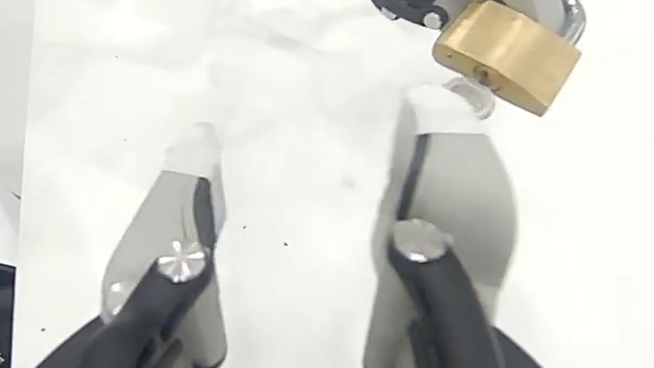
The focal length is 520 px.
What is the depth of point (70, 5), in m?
0.42
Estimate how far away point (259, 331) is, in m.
0.28
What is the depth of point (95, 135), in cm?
35.7
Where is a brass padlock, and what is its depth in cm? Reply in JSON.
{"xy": [492, 44], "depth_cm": 18.9}
